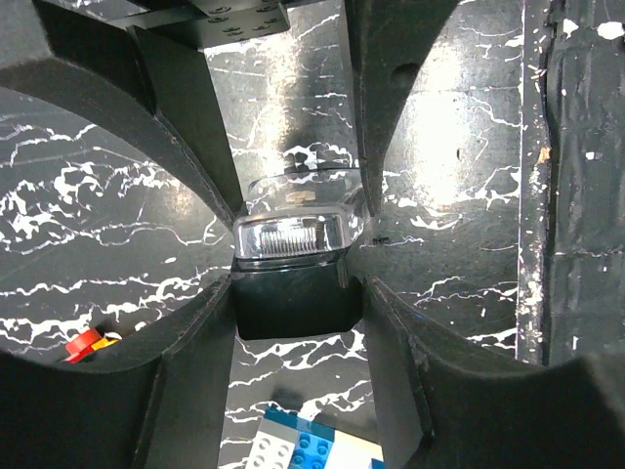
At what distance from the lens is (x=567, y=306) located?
12.15 inches

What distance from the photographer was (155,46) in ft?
0.363

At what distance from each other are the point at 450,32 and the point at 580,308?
0.795ft

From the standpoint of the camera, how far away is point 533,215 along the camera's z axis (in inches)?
12.08

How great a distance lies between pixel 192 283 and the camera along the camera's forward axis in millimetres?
335

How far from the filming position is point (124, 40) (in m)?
0.096

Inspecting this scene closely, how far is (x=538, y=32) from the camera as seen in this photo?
0.943 feet

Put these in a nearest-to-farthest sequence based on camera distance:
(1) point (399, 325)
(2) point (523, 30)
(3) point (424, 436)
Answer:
1. (3) point (424, 436)
2. (1) point (399, 325)
3. (2) point (523, 30)

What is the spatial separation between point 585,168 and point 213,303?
0.314m

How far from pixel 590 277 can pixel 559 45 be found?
0.599ft

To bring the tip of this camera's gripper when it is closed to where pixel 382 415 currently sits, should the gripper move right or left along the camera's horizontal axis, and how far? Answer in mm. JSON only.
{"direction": "right", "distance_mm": 24}

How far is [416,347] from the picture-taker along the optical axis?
8.2cm

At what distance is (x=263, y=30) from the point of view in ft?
0.467

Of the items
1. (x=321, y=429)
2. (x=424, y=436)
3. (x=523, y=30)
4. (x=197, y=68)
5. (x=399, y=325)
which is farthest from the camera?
(x=321, y=429)

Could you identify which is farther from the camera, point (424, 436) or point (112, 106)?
point (112, 106)

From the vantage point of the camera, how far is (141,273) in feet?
1.113

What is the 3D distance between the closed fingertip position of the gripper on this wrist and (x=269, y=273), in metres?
0.031

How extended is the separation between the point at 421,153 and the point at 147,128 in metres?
0.240

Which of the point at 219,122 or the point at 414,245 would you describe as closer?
the point at 219,122

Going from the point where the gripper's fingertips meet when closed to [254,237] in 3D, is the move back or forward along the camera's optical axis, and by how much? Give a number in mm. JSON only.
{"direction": "back", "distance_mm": 29}

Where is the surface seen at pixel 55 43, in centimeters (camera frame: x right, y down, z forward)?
(-4.7, -3.6, 7.1)

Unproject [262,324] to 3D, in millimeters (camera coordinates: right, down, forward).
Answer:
(-14, 28, 124)

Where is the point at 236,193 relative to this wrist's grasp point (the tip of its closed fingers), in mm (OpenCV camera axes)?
(-28, -37, 16)

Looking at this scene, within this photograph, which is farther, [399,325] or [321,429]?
[321,429]

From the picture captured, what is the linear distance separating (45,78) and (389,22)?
0.073m

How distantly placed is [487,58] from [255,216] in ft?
0.862

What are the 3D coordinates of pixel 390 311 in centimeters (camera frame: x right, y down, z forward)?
(2.3, 2.0, 10.5)
